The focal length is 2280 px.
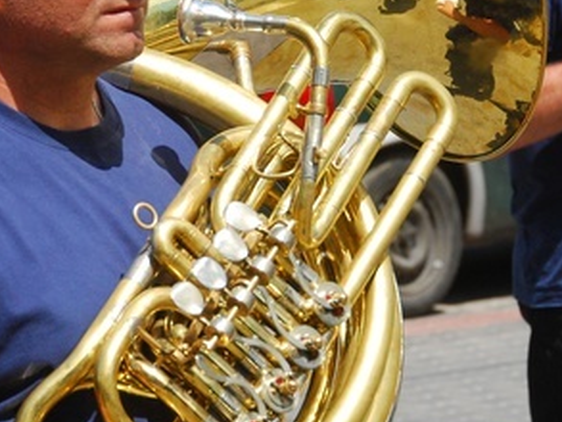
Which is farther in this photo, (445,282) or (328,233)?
(445,282)

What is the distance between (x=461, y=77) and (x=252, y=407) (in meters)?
0.94

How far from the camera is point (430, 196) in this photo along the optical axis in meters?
8.64

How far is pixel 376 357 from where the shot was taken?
7.69 feet

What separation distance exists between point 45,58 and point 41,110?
68mm

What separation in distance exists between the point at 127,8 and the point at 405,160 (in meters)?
6.31

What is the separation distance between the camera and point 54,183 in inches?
87.5

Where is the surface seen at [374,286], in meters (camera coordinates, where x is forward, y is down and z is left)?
(2.40, 0.08, -0.10)

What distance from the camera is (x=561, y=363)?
3547 mm

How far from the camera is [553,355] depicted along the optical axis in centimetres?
356

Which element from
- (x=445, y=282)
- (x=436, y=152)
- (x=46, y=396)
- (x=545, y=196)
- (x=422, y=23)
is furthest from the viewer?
(x=445, y=282)

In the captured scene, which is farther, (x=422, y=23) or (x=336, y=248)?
(x=422, y=23)

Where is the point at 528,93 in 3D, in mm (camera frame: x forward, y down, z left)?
(3063, -157, -329)

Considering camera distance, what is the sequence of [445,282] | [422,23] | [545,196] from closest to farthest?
[422,23] < [545,196] < [445,282]

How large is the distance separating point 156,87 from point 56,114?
275 millimetres

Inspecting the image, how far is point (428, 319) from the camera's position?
8755 millimetres

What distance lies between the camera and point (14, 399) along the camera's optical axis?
2174 mm

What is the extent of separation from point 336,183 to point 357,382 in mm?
208

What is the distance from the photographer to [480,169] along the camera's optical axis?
8.87 metres

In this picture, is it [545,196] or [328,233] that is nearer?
[328,233]

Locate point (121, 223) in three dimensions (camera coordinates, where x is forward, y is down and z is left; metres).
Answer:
(2.26, 0.01, 0.16)

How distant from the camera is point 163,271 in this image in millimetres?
2206

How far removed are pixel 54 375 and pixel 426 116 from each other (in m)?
0.76
